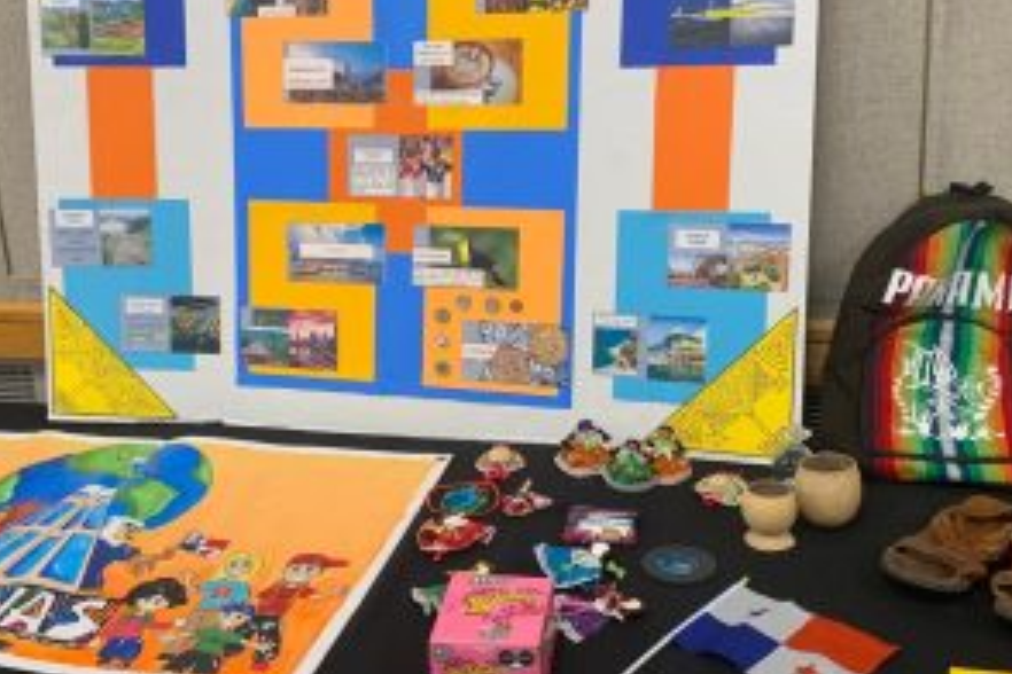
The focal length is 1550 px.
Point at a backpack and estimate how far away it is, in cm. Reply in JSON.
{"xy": [968, 352], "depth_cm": 207.5}
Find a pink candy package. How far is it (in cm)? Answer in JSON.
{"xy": [493, 644], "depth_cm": 165.5}
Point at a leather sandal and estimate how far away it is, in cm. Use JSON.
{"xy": [958, 545], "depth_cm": 185.2}
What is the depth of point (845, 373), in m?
2.115
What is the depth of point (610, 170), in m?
2.170
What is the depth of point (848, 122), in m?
2.216
